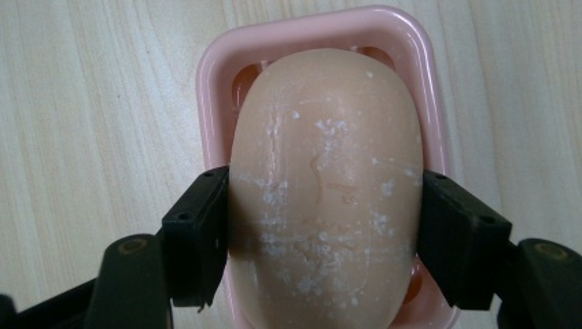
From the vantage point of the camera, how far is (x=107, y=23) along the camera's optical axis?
14.3 cm

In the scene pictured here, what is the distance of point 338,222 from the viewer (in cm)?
6.8

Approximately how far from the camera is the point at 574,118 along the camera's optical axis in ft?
0.420

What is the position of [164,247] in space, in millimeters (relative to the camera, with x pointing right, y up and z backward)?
(-27, -18, -63)

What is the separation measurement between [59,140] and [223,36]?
105 millimetres

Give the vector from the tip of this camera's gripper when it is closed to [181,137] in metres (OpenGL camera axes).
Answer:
(-0.060, 0.019, -0.029)

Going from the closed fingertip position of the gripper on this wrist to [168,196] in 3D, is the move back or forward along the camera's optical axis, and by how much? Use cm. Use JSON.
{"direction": "forward", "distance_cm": 3.0}

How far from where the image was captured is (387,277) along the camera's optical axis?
71mm

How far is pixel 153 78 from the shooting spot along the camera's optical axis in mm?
142

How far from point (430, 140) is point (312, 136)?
5.5 centimetres

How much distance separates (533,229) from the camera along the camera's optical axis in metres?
0.131

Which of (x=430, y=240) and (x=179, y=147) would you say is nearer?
(x=430, y=240)

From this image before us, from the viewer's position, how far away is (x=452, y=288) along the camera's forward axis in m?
0.069

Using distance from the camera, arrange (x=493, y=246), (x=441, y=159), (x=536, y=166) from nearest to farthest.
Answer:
1. (x=493, y=246)
2. (x=441, y=159)
3. (x=536, y=166)

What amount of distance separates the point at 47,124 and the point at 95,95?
0.029 metres

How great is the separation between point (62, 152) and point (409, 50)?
0.163 meters

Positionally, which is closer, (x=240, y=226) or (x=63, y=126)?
(x=240, y=226)

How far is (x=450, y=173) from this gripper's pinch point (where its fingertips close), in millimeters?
66

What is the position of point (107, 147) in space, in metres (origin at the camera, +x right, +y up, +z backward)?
(-0.089, 0.008, -0.144)

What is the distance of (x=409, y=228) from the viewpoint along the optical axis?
0.074m

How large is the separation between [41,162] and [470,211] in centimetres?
18.3

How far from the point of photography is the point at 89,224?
0.479 ft

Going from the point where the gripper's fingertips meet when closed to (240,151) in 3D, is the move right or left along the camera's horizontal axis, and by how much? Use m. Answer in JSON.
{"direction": "left", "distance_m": 0.021}

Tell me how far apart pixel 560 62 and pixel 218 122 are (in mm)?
147

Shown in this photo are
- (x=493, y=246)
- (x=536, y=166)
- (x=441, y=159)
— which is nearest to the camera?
(x=493, y=246)

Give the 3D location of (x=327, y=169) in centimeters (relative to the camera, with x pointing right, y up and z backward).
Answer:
(0.8, -0.1, -6.8)

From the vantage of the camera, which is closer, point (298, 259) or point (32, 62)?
point (298, 259)
